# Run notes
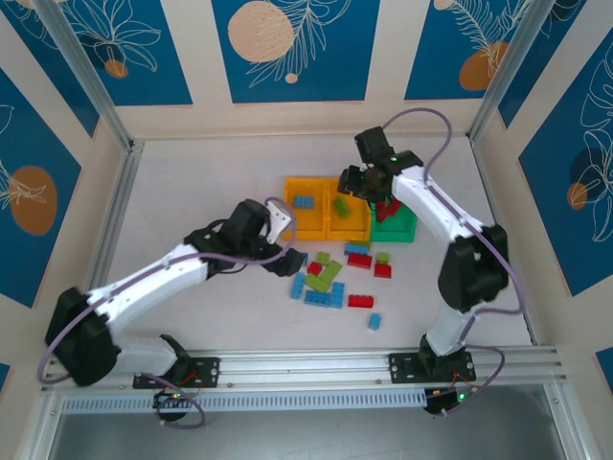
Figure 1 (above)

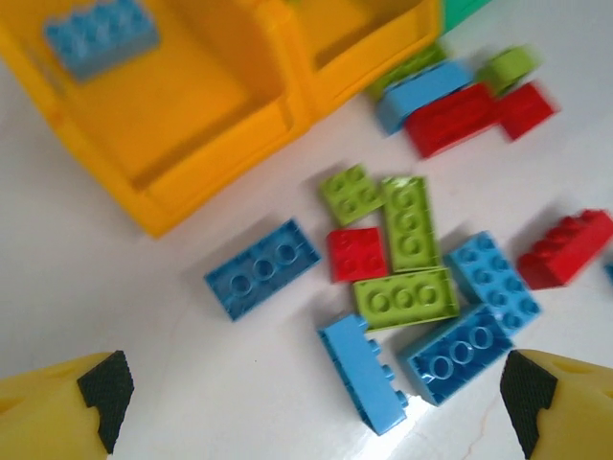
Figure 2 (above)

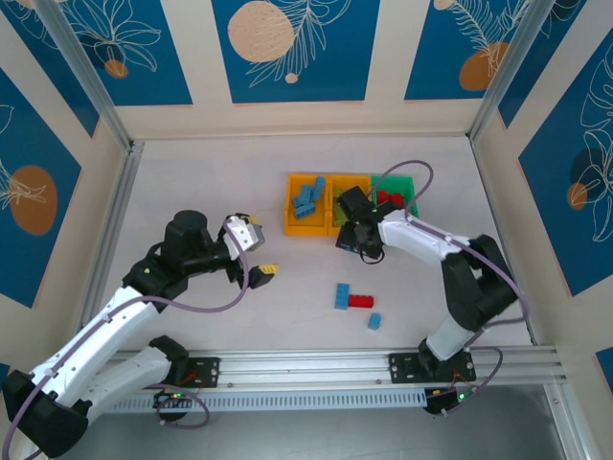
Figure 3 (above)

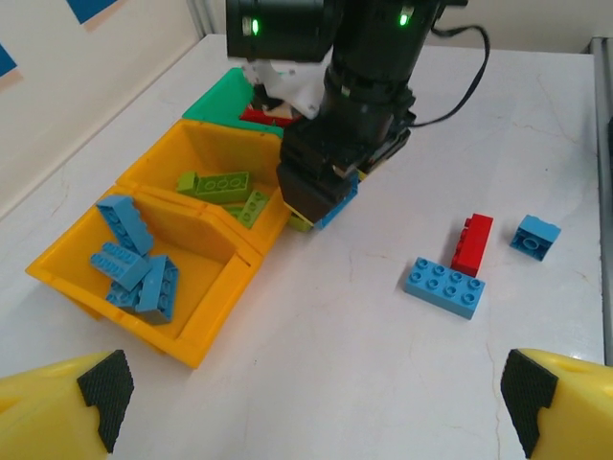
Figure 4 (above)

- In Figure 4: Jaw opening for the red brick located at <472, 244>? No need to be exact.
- 24 mm
